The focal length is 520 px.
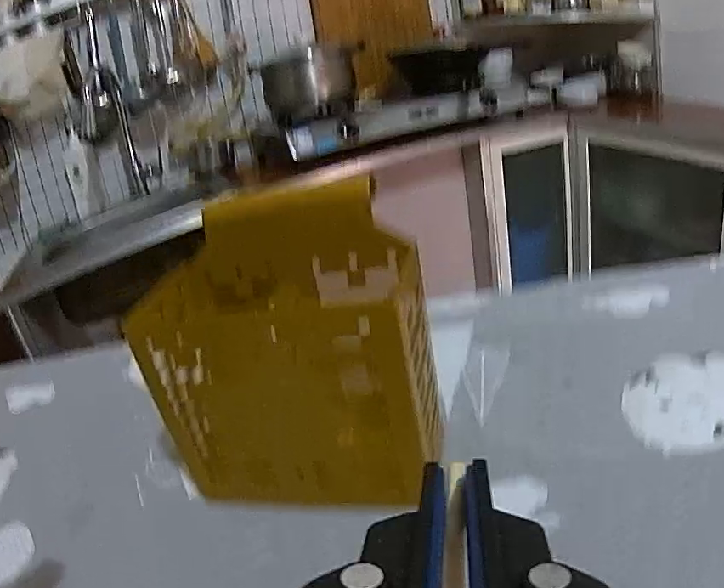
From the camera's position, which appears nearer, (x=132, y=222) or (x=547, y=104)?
(x=132, y=222)

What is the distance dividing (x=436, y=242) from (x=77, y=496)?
1.165 metres

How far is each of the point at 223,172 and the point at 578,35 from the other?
141.0 centimetres

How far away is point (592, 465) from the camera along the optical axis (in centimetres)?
26.3

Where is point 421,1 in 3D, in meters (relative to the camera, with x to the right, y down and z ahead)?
(0.165, -1.031, 1.629)

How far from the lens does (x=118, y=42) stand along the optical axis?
1.255 metres

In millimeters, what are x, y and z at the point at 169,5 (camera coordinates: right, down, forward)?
(-589, -834, 1285)

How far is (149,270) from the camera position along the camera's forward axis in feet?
3.563

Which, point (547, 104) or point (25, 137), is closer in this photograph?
point (25, 137)

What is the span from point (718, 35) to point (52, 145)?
2092mm

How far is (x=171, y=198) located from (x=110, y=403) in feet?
3.006

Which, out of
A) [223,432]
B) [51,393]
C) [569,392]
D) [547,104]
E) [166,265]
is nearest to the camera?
[223,432]

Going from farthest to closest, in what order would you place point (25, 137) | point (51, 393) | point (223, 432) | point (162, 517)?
point (25, 137)
point (51, 393)
point (162, 517)
point (223, 432)

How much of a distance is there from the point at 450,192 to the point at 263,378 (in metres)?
1.172

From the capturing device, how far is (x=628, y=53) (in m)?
1.524

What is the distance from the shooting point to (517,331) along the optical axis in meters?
0.396

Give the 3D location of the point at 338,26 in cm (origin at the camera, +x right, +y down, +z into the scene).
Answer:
(-10.5, -86.4, 154.4)

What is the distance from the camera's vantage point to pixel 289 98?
4.098 ft

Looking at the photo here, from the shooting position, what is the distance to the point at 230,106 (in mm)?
1486

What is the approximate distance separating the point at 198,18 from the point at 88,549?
4.922 ft

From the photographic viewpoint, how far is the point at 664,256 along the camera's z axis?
1263 millimetres

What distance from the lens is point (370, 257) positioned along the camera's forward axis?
11.53 inches
